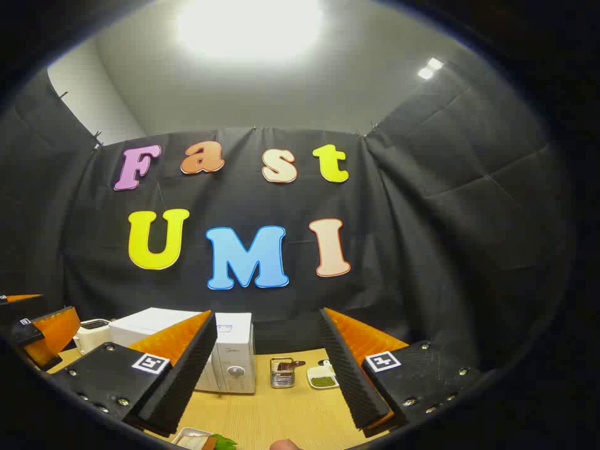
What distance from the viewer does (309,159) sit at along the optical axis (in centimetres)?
98.6

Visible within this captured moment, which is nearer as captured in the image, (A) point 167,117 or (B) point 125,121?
(B) point 125,121

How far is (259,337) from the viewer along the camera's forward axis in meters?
0.675

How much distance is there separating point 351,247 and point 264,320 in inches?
20.33

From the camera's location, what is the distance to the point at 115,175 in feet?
2.308

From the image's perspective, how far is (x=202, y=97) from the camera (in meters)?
1.675

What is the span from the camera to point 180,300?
2.143 feet

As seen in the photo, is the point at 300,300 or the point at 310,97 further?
the point at 310,97

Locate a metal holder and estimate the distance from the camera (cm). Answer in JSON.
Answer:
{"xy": [283, 376], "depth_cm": 41.8}

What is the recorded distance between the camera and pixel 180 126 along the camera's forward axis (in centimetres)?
203.7

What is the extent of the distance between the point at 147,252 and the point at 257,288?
1.690ft

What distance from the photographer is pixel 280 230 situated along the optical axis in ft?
2.736

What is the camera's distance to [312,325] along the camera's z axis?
2.413 ft

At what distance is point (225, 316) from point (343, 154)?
1051 mm

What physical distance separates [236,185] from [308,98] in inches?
67.93

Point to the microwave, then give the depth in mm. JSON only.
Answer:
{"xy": [231, 353], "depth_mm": 360}

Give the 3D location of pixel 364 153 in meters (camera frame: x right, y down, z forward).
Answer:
(0.398, -0.476, 1.082)

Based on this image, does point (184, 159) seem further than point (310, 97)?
No

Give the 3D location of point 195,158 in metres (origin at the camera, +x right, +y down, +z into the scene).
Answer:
(-0.513, -0.389, 0.856)
